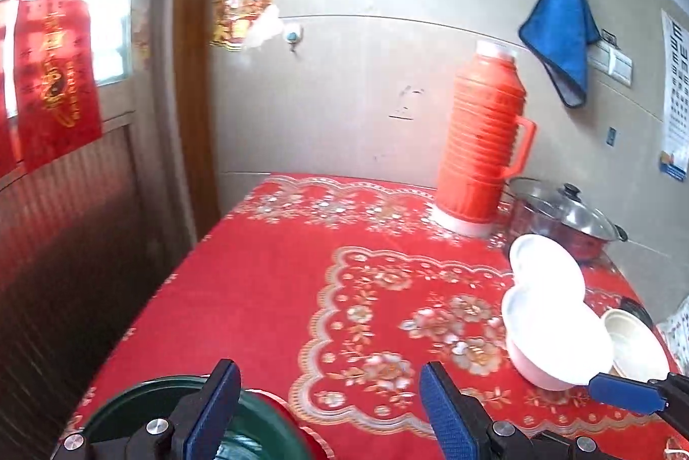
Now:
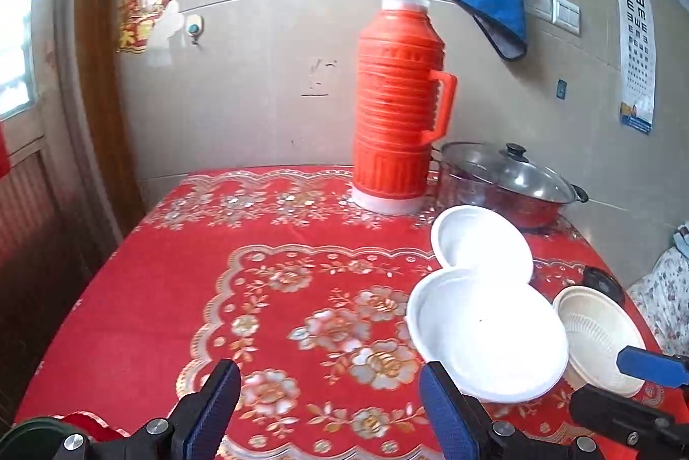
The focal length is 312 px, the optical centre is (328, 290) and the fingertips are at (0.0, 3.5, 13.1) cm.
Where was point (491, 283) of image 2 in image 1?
[557, 300]
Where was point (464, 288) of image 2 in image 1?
[537, 302]
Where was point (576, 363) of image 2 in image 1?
[619, 367]
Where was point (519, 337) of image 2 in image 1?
[576, 346]
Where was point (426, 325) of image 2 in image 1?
[512, 327]
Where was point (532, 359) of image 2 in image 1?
[586, 362]
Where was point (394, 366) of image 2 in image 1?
[484, 358]
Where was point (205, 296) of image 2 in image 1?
[315, 285]
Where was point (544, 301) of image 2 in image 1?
[597, 317]
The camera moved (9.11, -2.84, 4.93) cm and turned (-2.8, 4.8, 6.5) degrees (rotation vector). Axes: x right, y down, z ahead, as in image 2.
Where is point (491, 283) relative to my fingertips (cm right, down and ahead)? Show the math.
Match in image 1: (557, 300)
Lens distortion: too large to triangulate
Depth by eye ≈ 29.1 cm
Right of the camera ≈ 16.8 cm
Down from the camera ≈ -0.7 cm
From the fingertips = (right, down, depth) - fingertips = (16.8, -0.7, 29.1) - (0.0, 3.5, 13.1) = (16.8, -4.2, 16.0) cm
Between the fingers? no
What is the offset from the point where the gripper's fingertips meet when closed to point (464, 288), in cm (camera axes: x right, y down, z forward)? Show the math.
Match in image 1: (537, 302)
Lens distortion: too large to triangulate
Depth by eye ≈ 29.5 cm
Right of the camera ≈ 13.8 cm
Down from the camera ≈ -0.2 cm
From the fingertips = (right, down, depth) - fingertips = (13.8, -0.2, 29.5) - (0.0, 3.5, 13.1) = (13.8, -3.7, 16.4) cm
Between the fingers? no
